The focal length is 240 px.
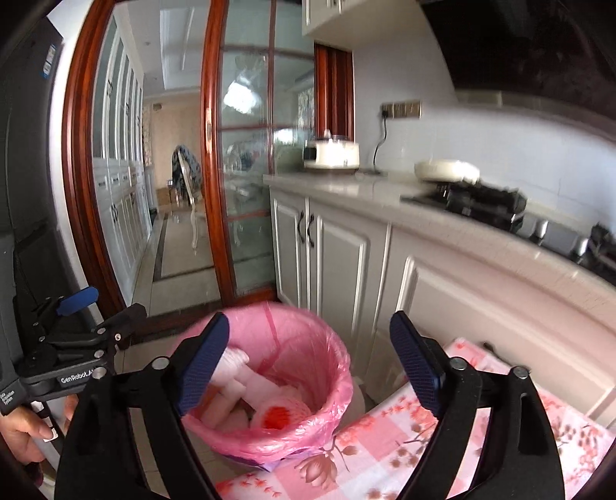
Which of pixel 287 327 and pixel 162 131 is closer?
pixel 287 327

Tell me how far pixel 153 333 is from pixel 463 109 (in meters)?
1.982

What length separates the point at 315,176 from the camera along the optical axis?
1.046 metres

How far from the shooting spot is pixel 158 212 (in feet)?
13.411

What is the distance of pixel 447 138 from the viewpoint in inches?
31.93

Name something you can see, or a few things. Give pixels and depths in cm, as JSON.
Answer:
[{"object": "pink floral cloth", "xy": [384, 442], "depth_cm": 21.9}, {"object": "pink bag", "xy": [335, 393], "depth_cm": 22.6}]

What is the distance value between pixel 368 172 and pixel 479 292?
1.010 m

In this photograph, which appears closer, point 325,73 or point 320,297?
point 320,297

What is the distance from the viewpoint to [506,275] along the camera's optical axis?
0.986 feet

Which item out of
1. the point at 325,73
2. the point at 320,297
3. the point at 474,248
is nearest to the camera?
the point at 474,248

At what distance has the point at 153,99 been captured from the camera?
10.589 ft

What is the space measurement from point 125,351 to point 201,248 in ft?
5.097

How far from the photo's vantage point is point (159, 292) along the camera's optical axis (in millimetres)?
1572

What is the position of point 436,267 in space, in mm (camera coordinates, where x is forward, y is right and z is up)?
(443, 262, -28)

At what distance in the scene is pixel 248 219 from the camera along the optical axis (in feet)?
4.356

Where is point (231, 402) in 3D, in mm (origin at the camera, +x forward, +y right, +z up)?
(295, -118, -224)

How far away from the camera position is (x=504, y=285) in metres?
0.306

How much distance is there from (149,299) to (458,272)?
188.0 centimetres
